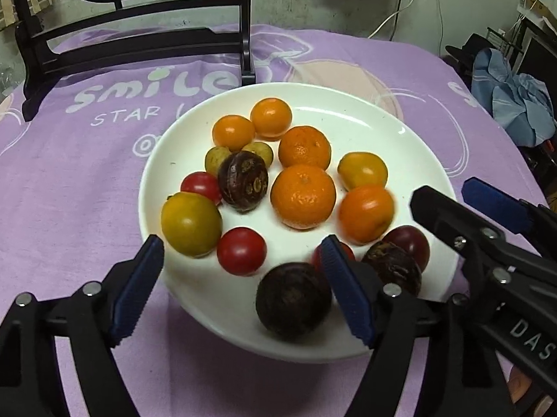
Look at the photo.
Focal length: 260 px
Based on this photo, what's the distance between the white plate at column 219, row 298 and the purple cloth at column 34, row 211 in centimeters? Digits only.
19.3
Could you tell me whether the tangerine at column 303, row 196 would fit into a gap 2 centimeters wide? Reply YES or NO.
NO
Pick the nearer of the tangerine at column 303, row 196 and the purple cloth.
tangerine
